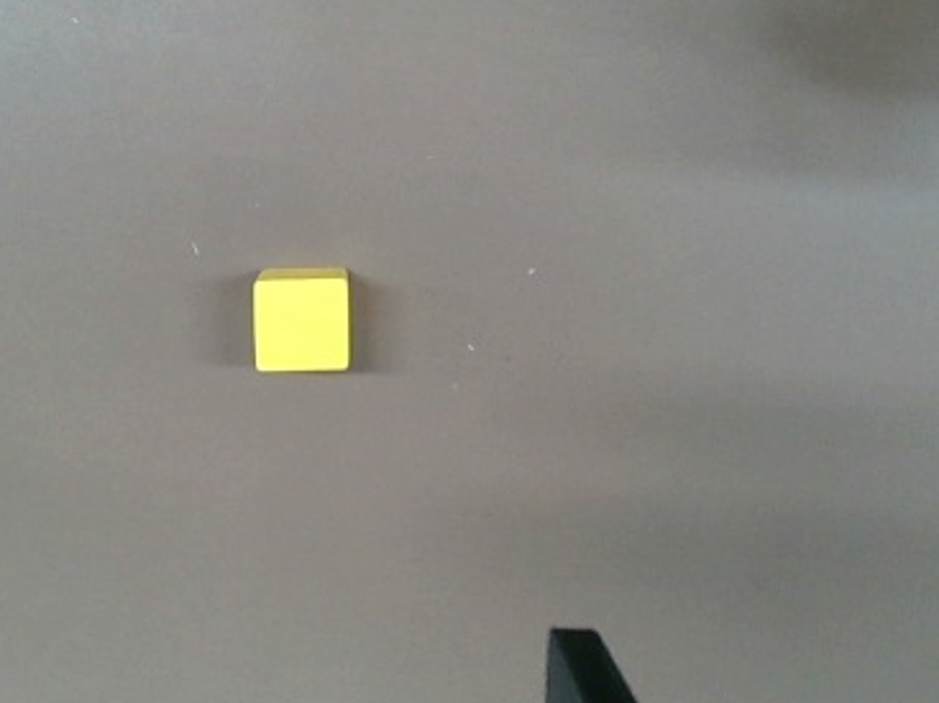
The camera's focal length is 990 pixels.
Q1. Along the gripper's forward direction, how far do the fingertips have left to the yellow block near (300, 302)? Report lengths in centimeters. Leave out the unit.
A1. 36.3

